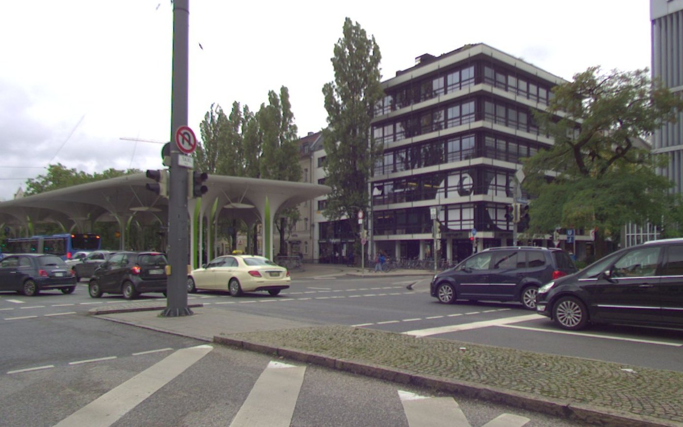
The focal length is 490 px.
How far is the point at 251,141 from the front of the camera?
7909 centimetres

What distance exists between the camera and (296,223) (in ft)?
236

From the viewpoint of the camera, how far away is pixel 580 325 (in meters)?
9.67

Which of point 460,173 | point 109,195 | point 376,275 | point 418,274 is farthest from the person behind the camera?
point 460,173

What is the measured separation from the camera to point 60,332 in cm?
919

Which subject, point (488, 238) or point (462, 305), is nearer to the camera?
point (462, 305)

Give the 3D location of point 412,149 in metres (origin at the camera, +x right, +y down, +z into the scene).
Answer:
(8.41, -7.27, 57.82)

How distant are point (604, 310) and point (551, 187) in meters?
12.6

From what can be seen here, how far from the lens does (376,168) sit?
55489mm

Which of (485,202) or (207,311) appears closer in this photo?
(207,311)

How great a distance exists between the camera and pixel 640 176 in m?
20.4

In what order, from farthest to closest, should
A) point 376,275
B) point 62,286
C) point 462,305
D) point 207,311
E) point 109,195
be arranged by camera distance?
point 109,195, point 376,275, point 62,286, point 462,305, point 207,311

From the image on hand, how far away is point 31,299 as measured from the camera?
1732 cm

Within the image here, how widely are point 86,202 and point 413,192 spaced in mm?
34862

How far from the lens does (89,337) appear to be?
8.64 meters

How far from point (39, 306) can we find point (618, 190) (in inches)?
776

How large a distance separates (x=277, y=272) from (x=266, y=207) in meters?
25.4

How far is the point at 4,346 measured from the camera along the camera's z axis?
8.08m

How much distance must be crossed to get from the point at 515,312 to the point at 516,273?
1.09m

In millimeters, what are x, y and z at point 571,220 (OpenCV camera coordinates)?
(8724, 242, 18097)

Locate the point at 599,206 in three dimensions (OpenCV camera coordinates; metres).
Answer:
(9.52, -0.27, 17.55)

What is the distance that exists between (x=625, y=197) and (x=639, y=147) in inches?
240
